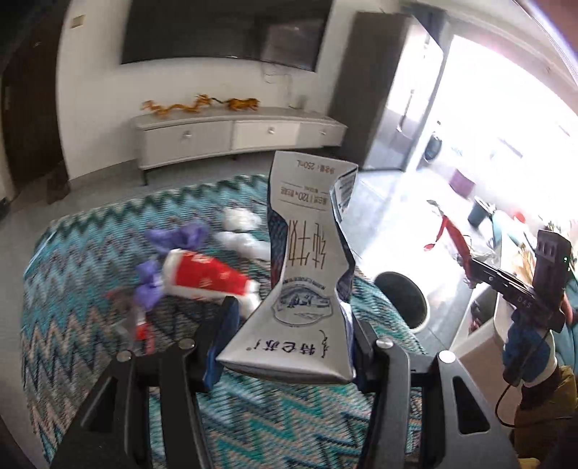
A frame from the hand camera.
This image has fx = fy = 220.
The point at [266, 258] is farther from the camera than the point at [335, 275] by 23.7 centimeters.
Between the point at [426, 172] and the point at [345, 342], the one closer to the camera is the point at [345, 342].
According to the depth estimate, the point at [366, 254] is 114.7 centimeters from the camera.
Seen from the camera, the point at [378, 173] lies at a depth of 216.7 centimeters.
